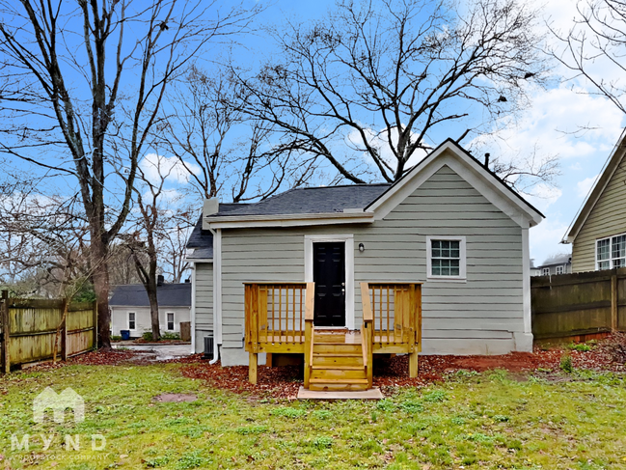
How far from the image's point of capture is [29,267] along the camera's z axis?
1446 cm

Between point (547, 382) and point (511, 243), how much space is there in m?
3.84

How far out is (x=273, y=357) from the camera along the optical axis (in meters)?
8.86

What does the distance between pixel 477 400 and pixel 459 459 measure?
2055 mm

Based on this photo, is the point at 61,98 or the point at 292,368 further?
the point at 61,98

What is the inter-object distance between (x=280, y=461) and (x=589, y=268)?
584 inches

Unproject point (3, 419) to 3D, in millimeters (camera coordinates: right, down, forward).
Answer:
(-4260, 2535, 6418)

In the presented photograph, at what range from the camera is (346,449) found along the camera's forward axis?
470 centimetres

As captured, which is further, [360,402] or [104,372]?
[104,372]

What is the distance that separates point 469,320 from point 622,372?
122 inches

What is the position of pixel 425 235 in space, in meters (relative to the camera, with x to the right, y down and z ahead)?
(2.53, 0.00, 10.43)

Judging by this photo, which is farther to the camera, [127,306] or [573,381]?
[127,306]

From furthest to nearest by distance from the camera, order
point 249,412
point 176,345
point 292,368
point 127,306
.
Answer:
point 127,306 > point 176,345 > point 292,368 > point 249,412

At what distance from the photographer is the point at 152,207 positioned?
23.6 m

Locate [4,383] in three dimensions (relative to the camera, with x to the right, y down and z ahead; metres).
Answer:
(-6.26, 3.01, 9.46)

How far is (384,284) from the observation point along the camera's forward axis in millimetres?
8171

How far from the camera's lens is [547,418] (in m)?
5.42

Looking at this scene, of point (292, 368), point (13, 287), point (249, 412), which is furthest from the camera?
point (13, 287)

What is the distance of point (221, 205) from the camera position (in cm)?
1556

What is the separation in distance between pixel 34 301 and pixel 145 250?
8041mm

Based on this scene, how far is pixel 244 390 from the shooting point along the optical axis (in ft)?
25.8

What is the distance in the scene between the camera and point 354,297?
34.0 feet

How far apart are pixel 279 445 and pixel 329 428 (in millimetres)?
839
